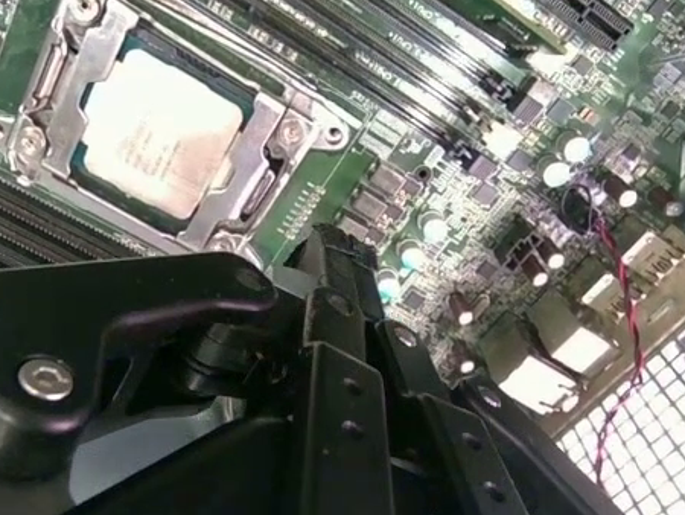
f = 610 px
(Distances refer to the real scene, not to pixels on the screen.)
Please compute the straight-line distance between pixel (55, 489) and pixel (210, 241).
Around 145 mm
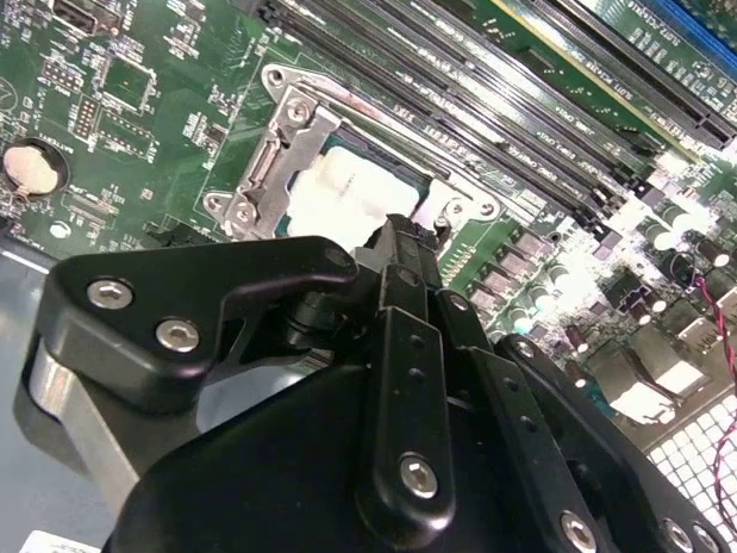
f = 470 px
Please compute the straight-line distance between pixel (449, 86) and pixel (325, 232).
Around 71 mm
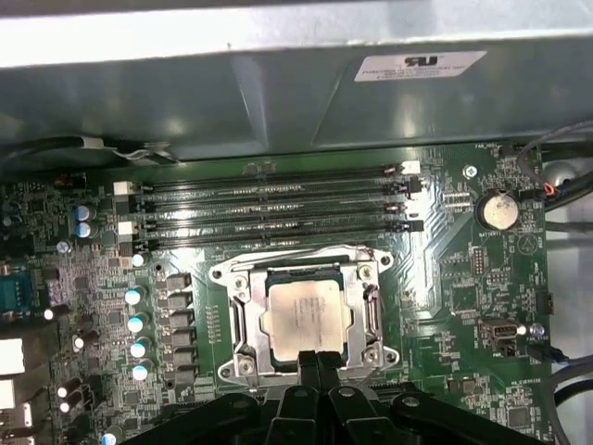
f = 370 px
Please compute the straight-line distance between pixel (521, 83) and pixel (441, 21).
Around 78 mm
